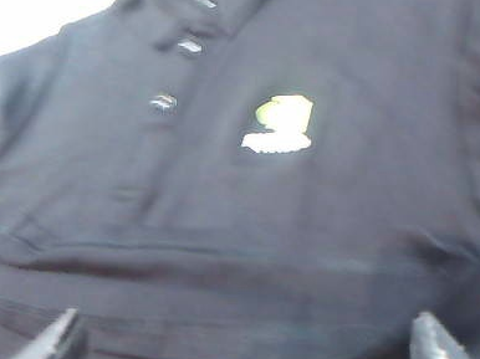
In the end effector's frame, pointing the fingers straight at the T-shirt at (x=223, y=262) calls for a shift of 35 mm left and 131 mm down.
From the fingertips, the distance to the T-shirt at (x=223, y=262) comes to 195 mm.
